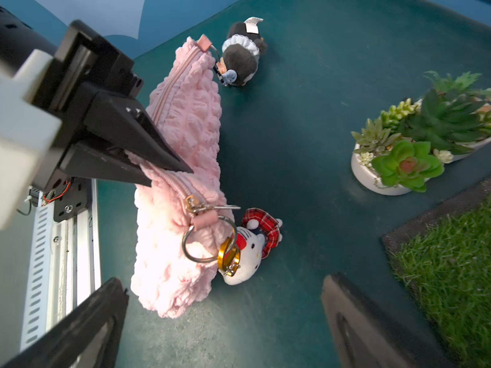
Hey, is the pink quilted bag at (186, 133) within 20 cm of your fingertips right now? Yes.
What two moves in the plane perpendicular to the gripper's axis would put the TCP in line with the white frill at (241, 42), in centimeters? right by 3.9 / up by 12.1
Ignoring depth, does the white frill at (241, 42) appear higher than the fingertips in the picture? Yes.
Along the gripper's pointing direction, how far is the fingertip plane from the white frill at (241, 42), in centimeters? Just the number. 38.1
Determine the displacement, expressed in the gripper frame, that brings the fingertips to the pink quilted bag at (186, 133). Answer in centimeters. left by 3.5 / up by 2.9 / forward by 14.4
